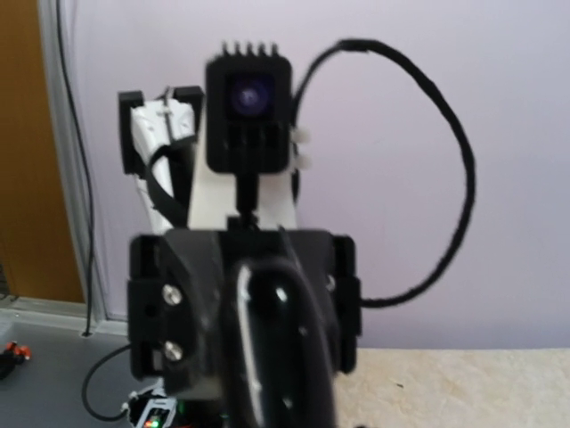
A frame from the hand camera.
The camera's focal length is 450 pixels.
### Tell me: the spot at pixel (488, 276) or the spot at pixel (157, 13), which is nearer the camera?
The spot at pixel (157, 13).

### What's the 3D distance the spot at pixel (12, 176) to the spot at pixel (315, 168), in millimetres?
~1174 mm.

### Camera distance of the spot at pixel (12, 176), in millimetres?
~1372 mm.

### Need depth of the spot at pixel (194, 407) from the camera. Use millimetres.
~556 mm.

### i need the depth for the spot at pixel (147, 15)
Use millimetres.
~608 mm.

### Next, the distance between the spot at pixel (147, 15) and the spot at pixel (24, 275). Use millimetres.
~1275 mm.

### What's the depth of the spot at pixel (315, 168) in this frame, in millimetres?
~673 mm.

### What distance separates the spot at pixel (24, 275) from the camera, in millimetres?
~1514 mm.

